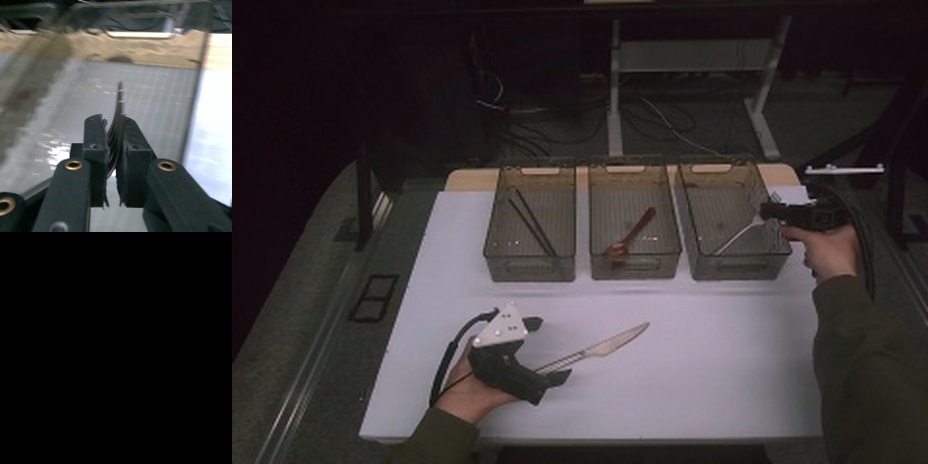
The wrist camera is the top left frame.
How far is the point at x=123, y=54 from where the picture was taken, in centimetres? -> 28.8 centimetres
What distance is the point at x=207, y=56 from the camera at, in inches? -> 11.0 inches
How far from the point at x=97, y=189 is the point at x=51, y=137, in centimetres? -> 17.5 centimetres
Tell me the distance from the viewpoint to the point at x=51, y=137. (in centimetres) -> 23.6 centimetres
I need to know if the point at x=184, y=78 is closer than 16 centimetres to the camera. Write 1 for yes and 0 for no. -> 0
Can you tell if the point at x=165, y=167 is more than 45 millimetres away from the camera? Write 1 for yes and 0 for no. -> 1
